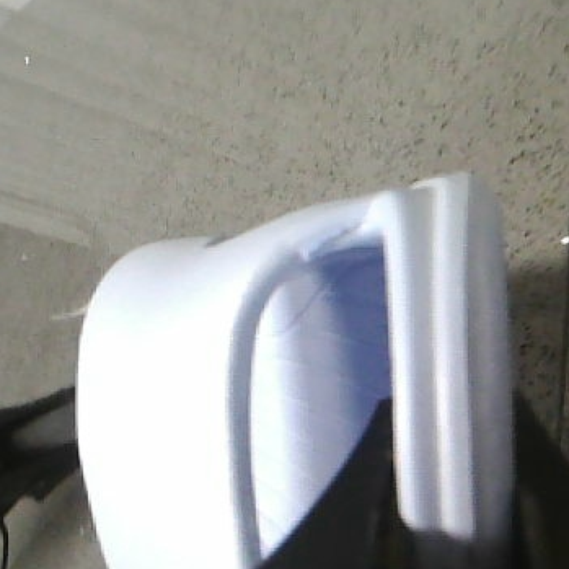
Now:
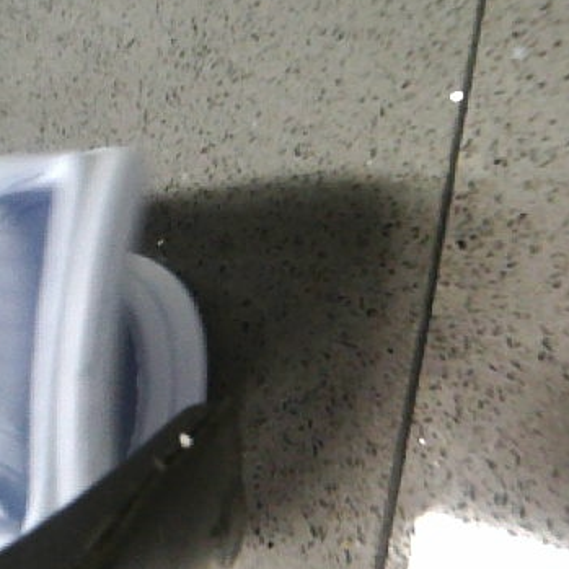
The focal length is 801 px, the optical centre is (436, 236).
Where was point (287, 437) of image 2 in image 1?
hidden
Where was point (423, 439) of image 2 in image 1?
hidden
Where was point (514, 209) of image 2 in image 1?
out of view
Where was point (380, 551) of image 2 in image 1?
out of view
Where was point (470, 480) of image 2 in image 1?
out of view
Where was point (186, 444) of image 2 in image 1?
on the gripper
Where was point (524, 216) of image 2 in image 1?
out of view
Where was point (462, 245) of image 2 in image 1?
out of view
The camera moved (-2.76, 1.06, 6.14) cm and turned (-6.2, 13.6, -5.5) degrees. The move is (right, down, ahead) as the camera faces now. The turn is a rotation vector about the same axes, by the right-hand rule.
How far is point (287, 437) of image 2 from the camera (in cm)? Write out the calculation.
Same point in image 1: hidden, so can't triangulate
Estimated depth ≈ 22.7 cm
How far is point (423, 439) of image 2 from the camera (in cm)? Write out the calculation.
Same point in image 1: hidden, so can't triangulate
Estimated depth ≈ 20.7 cm
